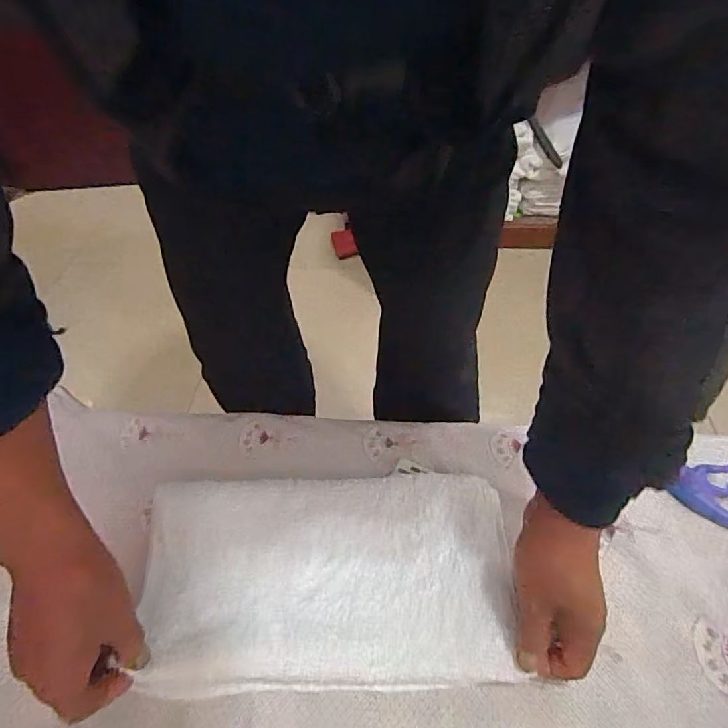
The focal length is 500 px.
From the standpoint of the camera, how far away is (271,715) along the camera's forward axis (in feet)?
1.365

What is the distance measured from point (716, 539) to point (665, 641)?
0.391ft

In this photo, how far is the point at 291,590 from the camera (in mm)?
452

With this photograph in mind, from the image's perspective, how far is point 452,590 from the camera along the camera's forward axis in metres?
0.446

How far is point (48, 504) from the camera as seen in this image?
0.340m

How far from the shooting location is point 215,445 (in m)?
0.614

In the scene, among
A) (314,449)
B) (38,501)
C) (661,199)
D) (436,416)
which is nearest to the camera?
(661,199)

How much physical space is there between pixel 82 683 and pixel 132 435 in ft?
1.015

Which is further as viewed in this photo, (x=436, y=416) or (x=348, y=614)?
(x=436, y=416)

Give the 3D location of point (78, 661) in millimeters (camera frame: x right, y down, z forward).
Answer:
(-201, 209, 354)

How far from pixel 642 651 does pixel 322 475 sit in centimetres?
34.2

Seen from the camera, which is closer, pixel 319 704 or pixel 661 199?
pixel 661 199

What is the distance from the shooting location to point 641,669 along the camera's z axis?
1.381 ft

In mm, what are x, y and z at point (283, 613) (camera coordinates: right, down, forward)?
(-71, 218, 439)

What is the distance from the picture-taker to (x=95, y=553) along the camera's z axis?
1.190ft

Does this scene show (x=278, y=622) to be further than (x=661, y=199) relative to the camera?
Yes

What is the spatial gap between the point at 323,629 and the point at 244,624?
0.069 meters

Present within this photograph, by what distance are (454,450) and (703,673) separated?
0.290 meters

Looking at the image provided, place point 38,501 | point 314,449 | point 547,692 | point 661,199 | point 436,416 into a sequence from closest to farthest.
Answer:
1. point 661,199
2. point 38,501
3. point 547,692
4. point 314,449
5. point 436,416

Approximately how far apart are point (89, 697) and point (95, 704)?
0.011 m

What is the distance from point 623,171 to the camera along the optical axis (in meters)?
0.264

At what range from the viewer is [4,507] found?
0.322 meters

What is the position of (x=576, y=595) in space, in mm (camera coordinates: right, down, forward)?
(151, 165, 358)
